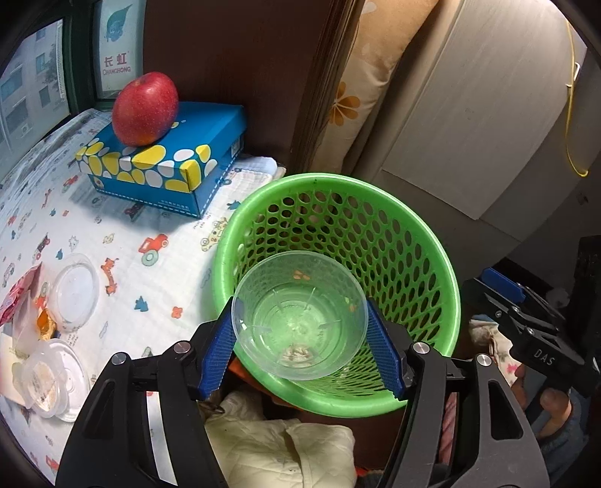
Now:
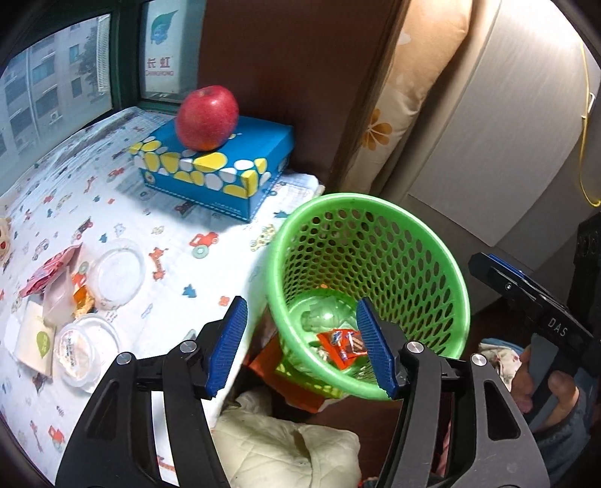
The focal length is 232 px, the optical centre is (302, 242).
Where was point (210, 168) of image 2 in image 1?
[148, 164]
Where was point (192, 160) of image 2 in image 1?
[131, 158]
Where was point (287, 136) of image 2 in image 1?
[236, 117]
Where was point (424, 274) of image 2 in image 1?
[404, 258]
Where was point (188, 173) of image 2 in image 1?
[129, 173]
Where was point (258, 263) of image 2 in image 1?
[209, 265]
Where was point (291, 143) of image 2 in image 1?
[242, 124]
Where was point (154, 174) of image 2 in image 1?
[100, 178]
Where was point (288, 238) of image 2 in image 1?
[239, 233]
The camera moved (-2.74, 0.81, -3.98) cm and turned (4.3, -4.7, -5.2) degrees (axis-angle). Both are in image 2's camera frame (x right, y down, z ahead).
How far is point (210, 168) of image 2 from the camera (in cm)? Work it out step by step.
Match in image 1: (148, 164)
Lens distortion: too large to triangulate
Estimated depth ≈ 25.2 cm
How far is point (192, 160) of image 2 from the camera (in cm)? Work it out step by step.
Match in image 1: (131, 158)
Lens distortion: too large to triangulate
Estimated depth ≈ 25.5 cm
